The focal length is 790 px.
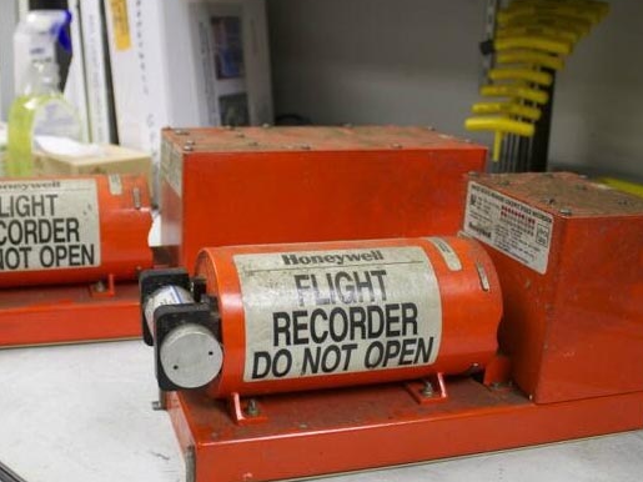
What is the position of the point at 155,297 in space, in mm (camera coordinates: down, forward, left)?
(47, 647, 137)

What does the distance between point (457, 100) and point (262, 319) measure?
100 centimetres

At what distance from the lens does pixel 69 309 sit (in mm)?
850

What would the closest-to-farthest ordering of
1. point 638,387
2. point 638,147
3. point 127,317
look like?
1. point 638,387
2. point 127,317
3. point 638,147

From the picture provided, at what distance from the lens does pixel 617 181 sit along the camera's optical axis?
1218 mm

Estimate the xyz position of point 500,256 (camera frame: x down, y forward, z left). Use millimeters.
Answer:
(14, 735, -164)

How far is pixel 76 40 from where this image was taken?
1.57m

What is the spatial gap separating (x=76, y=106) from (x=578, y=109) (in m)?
0.98

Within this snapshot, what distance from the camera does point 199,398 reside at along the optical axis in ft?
2.17

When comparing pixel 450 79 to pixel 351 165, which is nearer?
pixel 351 165

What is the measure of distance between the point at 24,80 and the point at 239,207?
85 cm

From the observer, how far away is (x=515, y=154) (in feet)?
4.04

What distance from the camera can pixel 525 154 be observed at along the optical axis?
4.01 feet

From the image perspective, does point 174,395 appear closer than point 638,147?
Yes

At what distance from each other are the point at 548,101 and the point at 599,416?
0.59m

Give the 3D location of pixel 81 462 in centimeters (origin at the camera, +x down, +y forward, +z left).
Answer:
(18, 63, 19)

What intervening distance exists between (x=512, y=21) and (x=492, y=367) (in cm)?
63

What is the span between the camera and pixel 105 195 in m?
0.88

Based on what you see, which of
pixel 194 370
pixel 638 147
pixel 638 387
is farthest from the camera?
pixel 638 147

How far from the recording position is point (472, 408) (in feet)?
2.24

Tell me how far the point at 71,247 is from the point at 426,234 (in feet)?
1.42

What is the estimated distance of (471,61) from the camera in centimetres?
147

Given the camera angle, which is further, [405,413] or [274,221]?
[274,221]
